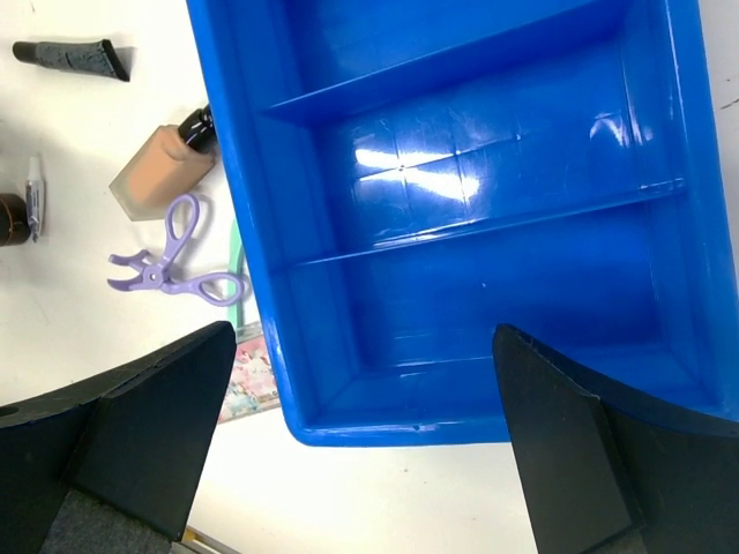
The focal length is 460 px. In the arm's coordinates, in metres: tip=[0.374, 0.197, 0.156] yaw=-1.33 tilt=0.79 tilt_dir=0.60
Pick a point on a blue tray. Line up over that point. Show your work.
Blue tray: pixel (453, 167)
Where the gripper would land: (447, 276)
Offset right in the image: about 0.002 m
Offset up in the image: about 0.064 m
Image right, in the arm's axes = (cos(yaw), sin(yaw)) = (cos(-1.33), sin(-1.33)) = (0.238, -0.971)
Image up, in the arm's axes = (-sin(yaw), cos(yaw)) = (0.971, 0.238)
Move = offset right * image right + offset up * image up = 0.002 * (0.238, -0.971) + 0.064 * (0.971, 0.238) = (0.063, 0.013) m
Target = tip + move = (0.374, 0.197) + (0.063, 0.013) = (0.437, 0.210) m
Distance to move = sqrt(0.063^2 + 0.013^2) = 0.064 m
Lined up before the move (within 0.02 m)? 0.064 >= 0.02, so no
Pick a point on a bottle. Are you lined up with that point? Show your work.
Bottle: pixel (176, 158)
Where the gripper would land: (447, 276)
Offset right in the image: about -0.173 m
Offset up in the image: about 0.073 m
Image right, in the arm's axes = (cos(yaw), sin(yaw)) = (cos(-1.33), sin(-1.33)) = (0.238, -0.971)
Image up, in the arm's axes = (-sin(yaw), cos(yaw)) = (0.971, 0.238)
Move = offset right * image right + offset up * image up = -0.173 * (0.238, -0.971) + 0.073 * (0.971, 0.238) = (0.030, 0.185) m
Target = tip + move = (0.374, 0.197) + (0.030, 0.185) = (0.404, 0.382) m
Distance to move = sqrt(0.030^2 + 0.185^2) = 0.187 m
Lined up (within 0.02 m)? 0.187 >= 0.02, so no
